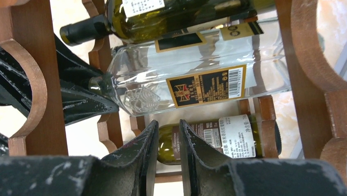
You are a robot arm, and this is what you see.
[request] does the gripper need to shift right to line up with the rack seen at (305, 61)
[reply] Yep
